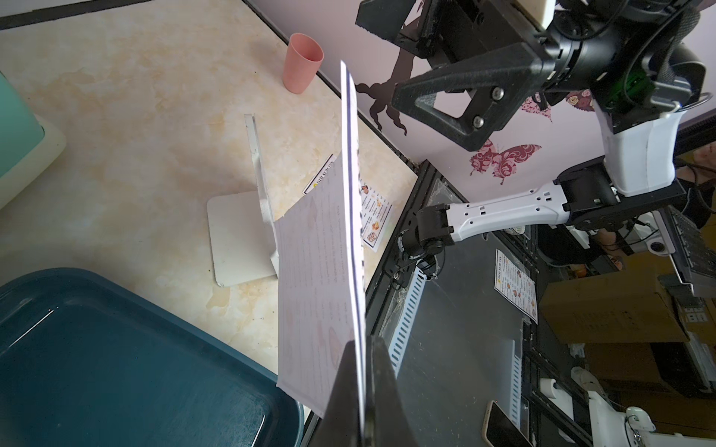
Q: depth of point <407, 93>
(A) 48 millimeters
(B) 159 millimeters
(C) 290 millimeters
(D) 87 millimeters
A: (B)
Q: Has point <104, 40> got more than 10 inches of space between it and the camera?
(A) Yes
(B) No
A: (A)
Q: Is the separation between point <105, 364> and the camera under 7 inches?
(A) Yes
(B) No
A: (B)
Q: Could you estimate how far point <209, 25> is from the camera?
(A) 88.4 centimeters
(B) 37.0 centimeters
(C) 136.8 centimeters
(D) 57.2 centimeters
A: (D)
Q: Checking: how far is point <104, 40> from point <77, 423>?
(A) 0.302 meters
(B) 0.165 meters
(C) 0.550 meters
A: (C)
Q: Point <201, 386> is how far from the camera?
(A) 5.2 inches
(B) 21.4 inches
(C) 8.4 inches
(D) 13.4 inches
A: (D)
